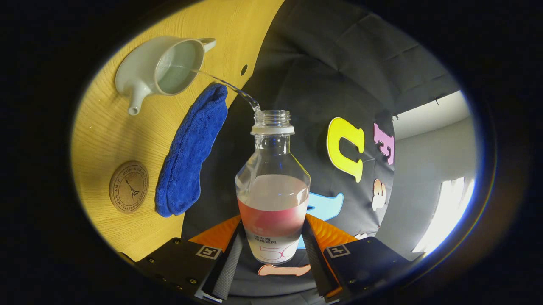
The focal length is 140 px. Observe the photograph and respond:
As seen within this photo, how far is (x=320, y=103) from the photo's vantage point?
0.640m

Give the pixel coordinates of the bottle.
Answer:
(273, 191)

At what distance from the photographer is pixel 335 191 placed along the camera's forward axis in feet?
1.867

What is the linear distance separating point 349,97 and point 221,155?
870mm

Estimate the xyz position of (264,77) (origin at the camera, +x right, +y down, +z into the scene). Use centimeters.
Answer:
(-4.5, -47.1, 59.8)

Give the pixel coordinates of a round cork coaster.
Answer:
(128, 186)

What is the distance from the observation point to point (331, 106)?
0.659 metres

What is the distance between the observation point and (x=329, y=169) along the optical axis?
0.584 metres

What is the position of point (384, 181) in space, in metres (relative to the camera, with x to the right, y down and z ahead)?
(0.810, 0.206, 0.726)

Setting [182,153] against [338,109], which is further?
[338,109]

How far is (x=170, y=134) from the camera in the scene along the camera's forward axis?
0.218 m

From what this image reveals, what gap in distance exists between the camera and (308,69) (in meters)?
0.691

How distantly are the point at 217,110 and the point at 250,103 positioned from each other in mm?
248

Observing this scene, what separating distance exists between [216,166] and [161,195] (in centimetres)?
27.4

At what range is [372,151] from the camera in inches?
27.88

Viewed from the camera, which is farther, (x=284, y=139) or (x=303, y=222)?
(x=303, y=222)

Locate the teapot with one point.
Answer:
(161, 72)

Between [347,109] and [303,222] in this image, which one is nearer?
[303,222]

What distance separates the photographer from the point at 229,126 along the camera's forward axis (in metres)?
0.521

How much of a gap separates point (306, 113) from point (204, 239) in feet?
2.115
